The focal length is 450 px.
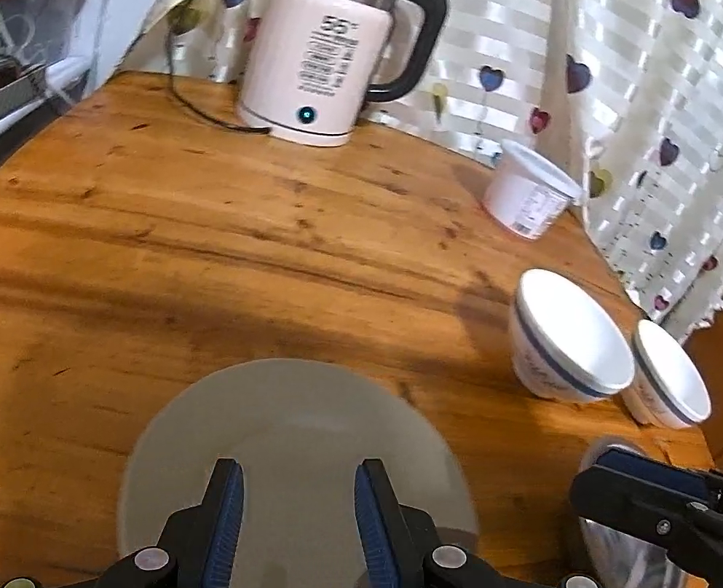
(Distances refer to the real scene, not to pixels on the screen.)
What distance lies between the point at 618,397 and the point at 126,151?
518mm

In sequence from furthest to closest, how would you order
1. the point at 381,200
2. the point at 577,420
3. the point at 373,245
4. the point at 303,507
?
the point at 381,200
the point at 373,245
the point at 577,420
the point at 303,507

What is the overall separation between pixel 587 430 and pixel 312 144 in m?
0.41

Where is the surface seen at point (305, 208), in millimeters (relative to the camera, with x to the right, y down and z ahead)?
(-47, -75, 385)

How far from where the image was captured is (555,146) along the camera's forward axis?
73.0 centimetres

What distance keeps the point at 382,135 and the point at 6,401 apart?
57.6 cm

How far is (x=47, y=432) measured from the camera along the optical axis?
16.3 cm

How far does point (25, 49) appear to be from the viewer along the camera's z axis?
41.3cm

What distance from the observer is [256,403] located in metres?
0.19

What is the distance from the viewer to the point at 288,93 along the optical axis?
0.45 m

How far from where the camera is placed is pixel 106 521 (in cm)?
14.8

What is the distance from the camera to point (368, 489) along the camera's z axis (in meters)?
0.10

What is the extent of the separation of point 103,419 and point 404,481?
146 millimetres

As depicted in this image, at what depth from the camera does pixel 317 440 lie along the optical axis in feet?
0.67

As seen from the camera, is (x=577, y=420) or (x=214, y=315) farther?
(x=577, y=420)

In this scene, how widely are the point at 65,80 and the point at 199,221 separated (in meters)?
0.43

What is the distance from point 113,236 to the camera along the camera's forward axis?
27.4cm

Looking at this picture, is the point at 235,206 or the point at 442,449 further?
the point at 235,206

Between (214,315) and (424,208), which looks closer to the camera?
(214,315)

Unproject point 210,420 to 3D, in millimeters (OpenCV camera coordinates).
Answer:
(-63, 52, 174)

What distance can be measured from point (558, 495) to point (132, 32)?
78.7 cm

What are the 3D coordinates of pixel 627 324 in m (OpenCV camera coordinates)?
(0.347, 0.026, 0.507)

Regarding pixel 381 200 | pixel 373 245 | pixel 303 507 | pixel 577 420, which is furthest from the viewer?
pixel 381 200
